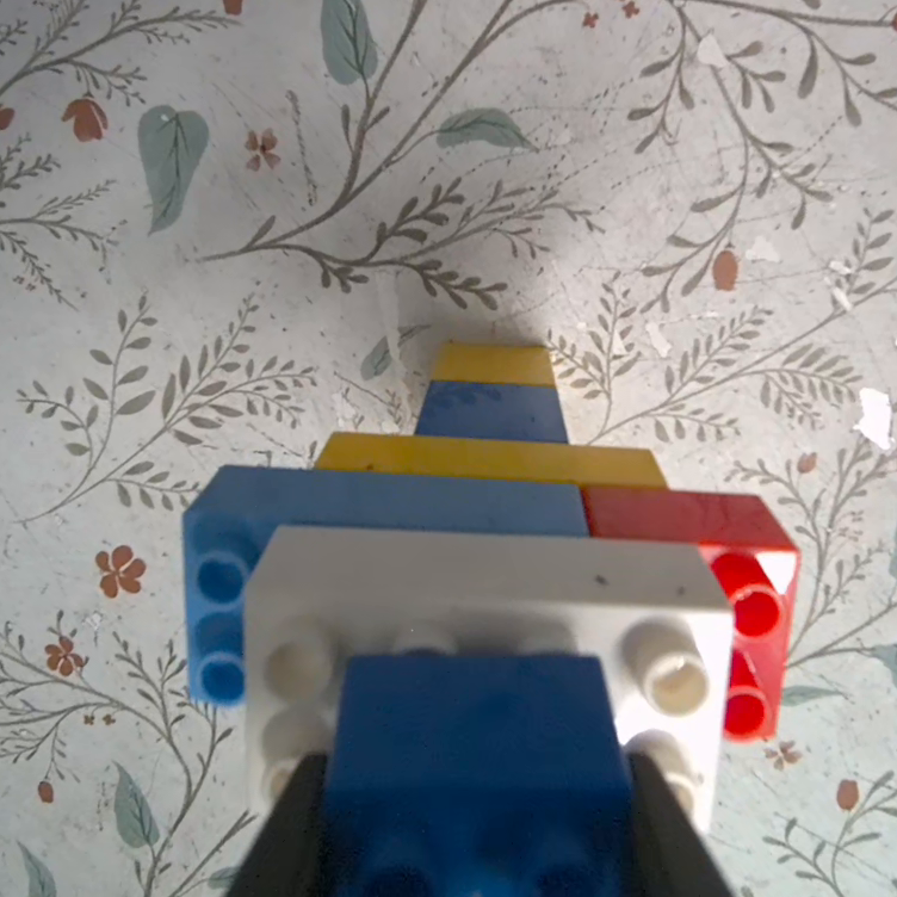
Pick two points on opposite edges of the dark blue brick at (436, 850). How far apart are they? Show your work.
Physical size ~ 3.0 cm
Edge pixels: (326, 850), (628, 850)
Size in pixels = 628 - 326 = 302 px
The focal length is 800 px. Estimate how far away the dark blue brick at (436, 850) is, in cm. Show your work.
Depth = focal length * physical size / size in pixels = 800 * 3.0 / 302 = 7.9 cm
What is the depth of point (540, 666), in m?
0.09
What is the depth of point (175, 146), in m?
0.23
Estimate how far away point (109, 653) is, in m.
0.26
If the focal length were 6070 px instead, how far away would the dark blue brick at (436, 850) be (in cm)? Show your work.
Depth = focal length * physical size / size in pixels = 6070 * 3.0 / 302 = 60.3 cm
